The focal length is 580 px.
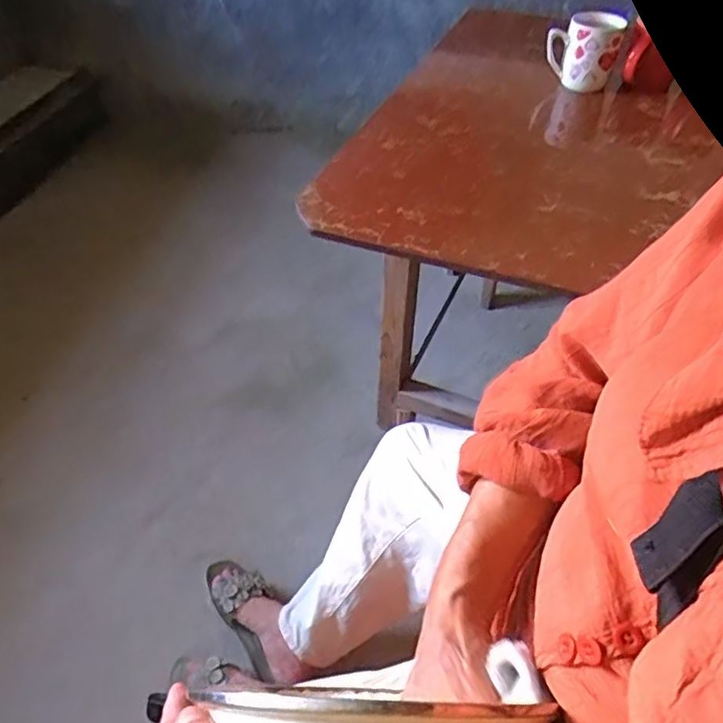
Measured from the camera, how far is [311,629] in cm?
78.3

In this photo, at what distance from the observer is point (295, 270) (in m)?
1.422

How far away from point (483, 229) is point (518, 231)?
37 millimetres

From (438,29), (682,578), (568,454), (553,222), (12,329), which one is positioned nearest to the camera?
(682,578)

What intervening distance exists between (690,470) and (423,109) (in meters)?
0.712

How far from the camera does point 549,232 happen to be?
595 millimetres

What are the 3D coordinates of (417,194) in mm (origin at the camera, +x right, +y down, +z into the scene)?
(61, -182, 639)

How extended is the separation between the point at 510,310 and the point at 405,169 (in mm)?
826

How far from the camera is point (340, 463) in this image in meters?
1.122

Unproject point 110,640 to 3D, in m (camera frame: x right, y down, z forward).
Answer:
(-0.397, 0.442, 0.923)

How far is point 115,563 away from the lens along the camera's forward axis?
960 millimetres

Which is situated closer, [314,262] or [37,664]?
[37,664]

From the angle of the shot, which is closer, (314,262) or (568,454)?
(568,454)

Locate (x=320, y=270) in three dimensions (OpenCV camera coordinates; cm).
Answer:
(-10.2, -22.6, 146.8)

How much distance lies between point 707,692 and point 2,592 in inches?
40.39

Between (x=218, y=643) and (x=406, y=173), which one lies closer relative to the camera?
(x=406, y=173)

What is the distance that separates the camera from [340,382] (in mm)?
1273

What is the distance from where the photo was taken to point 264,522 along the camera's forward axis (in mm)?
1049

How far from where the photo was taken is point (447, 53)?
0.955m

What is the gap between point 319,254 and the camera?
146.7 cm

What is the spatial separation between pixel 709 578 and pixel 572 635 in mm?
87

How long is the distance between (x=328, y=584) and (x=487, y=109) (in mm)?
684

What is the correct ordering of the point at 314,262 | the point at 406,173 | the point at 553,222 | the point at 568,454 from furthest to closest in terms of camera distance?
the point at 314,262 > the point at 406,173 > the point at 553,222 > the point at 568,454
